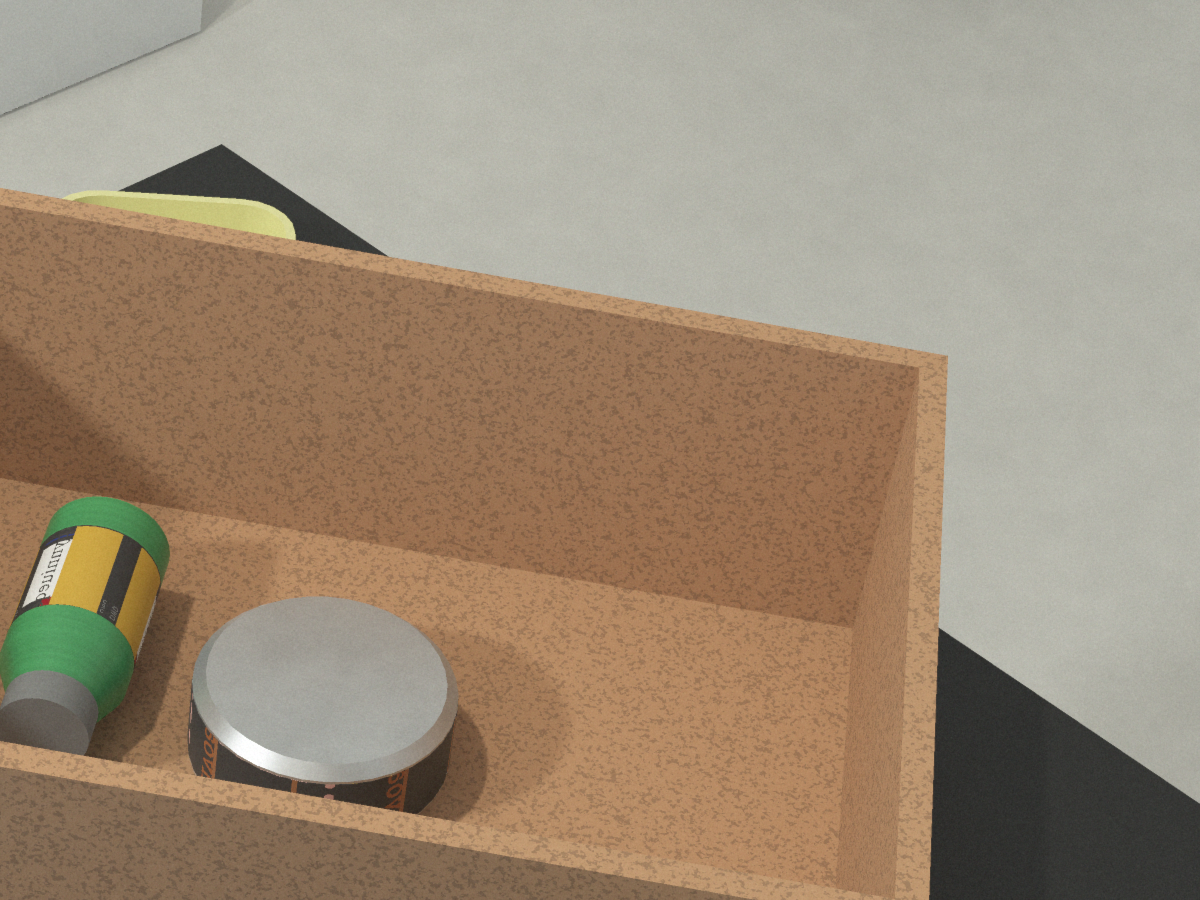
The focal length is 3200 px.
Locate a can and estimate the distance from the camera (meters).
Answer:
[324, 704], 1.010 meters

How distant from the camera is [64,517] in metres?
1.058

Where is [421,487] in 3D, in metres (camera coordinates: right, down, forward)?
(-0.062, 0.013, 1.108)

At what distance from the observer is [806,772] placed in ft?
3.501

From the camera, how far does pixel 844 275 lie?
2467 millimetres

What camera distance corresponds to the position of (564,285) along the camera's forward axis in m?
2.406

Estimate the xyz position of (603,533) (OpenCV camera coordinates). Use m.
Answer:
(0.001, 0.029, 1.112)

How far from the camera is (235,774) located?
99.9 cm

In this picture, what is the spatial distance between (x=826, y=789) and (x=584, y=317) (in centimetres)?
17.6

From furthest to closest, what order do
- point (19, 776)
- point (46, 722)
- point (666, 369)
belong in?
point (666, 369), point (46, 722), point (19, 776)

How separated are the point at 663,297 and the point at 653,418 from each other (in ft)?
4.389

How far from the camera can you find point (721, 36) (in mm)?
2714

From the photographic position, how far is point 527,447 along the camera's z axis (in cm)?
109.2

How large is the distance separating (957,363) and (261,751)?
1.465 metres

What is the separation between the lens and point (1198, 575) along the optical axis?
7.363ft

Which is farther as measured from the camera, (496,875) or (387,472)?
(387,472)

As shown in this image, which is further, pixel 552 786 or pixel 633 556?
pixel 633 556

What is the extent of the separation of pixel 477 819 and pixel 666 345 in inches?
6.61
